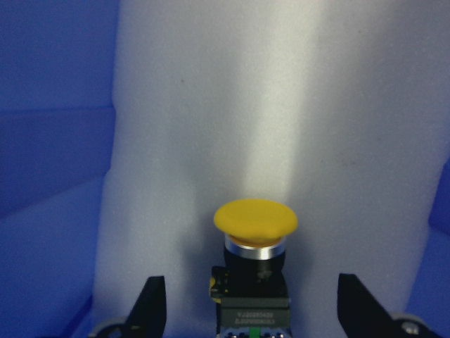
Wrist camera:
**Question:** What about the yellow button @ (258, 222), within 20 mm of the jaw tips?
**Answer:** no

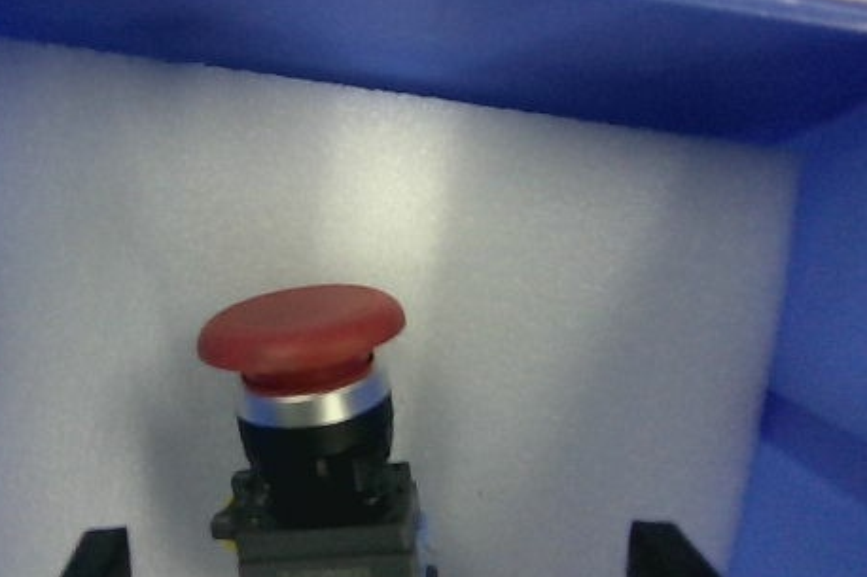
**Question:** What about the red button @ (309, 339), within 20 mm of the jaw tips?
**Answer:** no

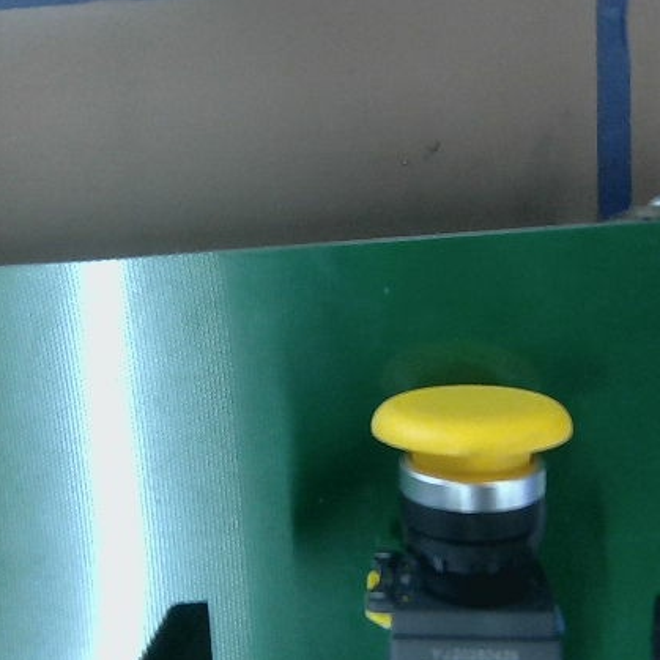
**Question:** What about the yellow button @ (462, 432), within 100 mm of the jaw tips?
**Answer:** yes

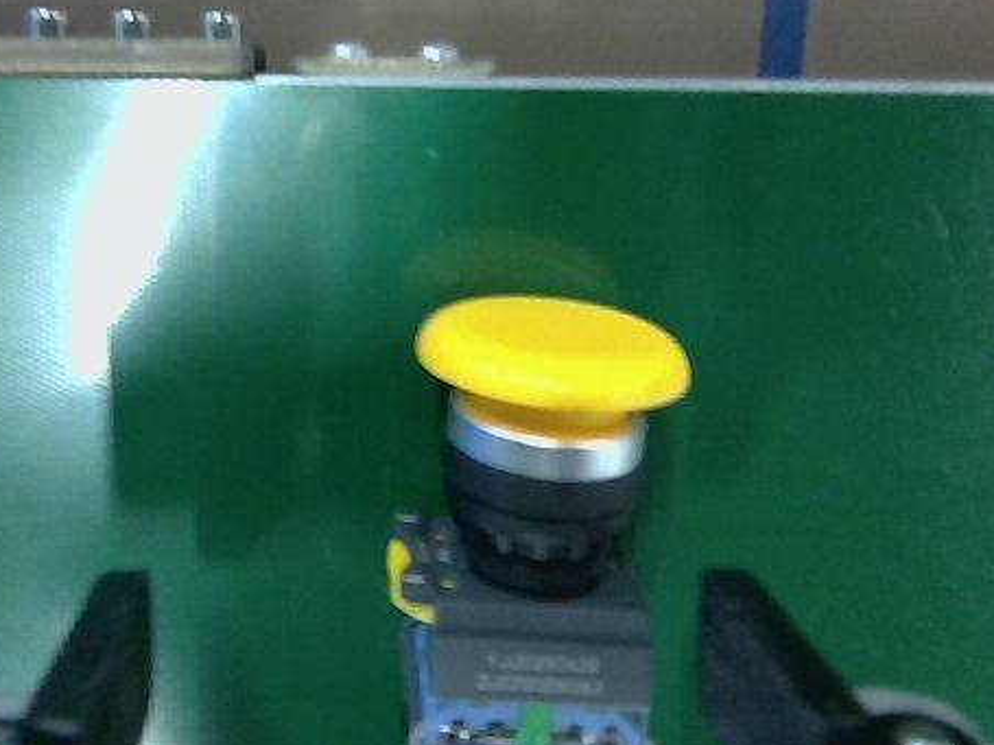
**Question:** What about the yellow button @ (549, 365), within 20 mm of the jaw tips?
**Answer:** no

